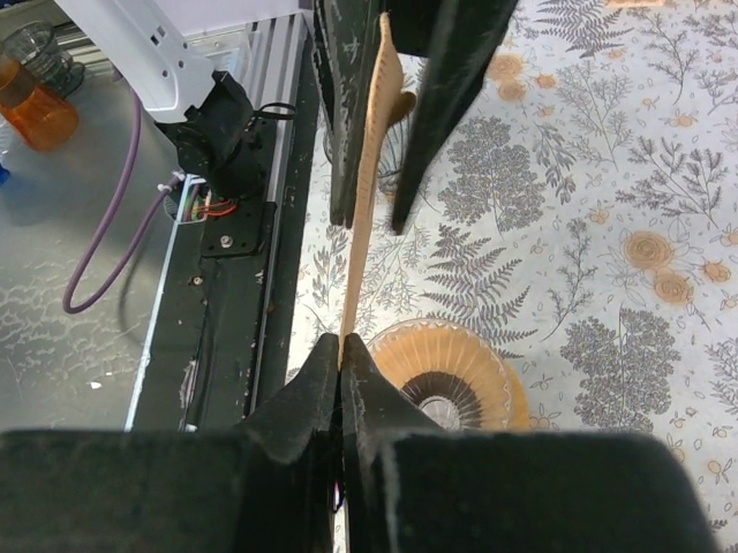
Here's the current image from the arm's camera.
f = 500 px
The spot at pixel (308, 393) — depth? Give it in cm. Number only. 9
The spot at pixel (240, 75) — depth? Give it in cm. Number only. 69
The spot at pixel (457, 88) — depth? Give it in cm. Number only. 15
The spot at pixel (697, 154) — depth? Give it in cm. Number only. 50
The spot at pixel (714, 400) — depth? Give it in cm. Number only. 40
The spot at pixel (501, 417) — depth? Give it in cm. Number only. 33
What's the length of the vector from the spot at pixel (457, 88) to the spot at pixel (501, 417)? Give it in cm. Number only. 24
